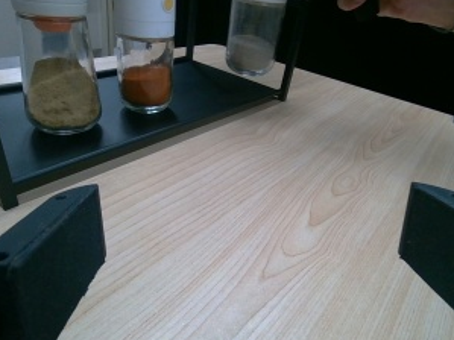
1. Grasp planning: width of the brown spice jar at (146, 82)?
5.8 cm.
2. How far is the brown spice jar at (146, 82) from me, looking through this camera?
39.1 cm.
